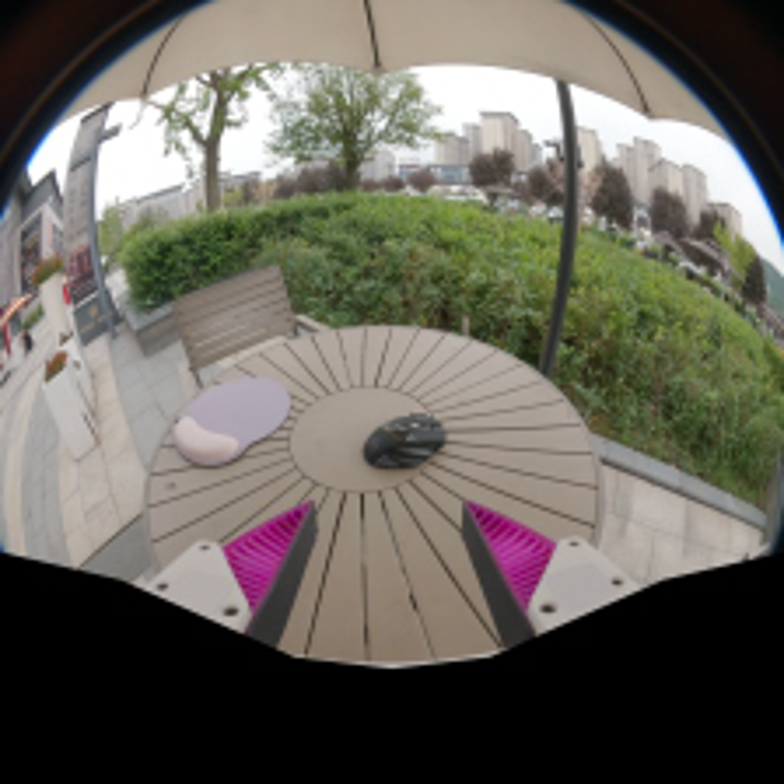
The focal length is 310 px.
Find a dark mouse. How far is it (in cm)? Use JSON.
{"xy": [407, 442], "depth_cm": 44.4}
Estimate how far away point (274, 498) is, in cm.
39.6
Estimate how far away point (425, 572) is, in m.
0.31
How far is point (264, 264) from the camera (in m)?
2.76
